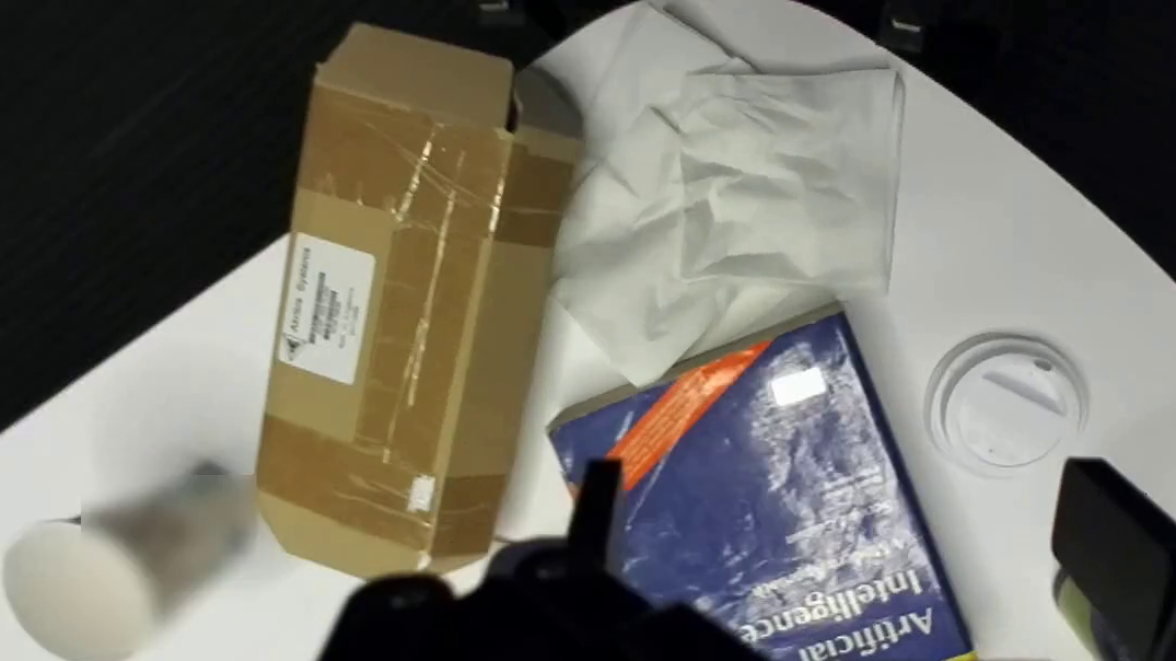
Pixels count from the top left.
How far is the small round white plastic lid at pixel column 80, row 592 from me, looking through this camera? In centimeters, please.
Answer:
43.9 centimeters
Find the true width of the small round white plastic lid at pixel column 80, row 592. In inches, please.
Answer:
3.3 inches
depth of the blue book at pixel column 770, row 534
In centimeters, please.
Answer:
46.6 centimeters
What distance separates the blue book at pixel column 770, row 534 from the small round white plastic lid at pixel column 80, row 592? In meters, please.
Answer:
0.382 meters
